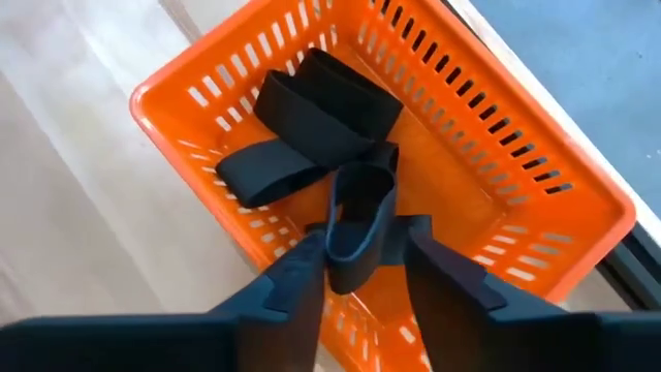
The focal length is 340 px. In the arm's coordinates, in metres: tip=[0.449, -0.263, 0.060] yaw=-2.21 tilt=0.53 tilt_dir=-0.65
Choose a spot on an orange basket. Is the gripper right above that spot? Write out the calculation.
Orange basket: at (531, 211)
Going straight down, the gripper lands at: (367, 242)
Error right in the image ≈ 0.079 m
Error up in the image ≈ 0.015 m
Image right, in the arm's axes = (cos(yaw), sin(yaw)) = (cos(-2.21), sin(-2.21)) = (-0.597, -0.803)
Image up, in the arm's axes = (-sin(yaw), cos(yaw)) = (0.803, -0.597)
Move = error right · image right + error up · image up = 0.079 · (-0.597, -0.803) + 0.015 · (0.803, -0.597) = (-0.035, -0.072) m
Goal = tip + move = (0.449, -0.263) + (-0.035, -0.072) = (0.414, -0.335) m
Length of the move = √((-0.035)² + (-0.072)²) = 0.080 m
Lined up (within 0.02 m)? 0.080 ≥ 0.02, so no
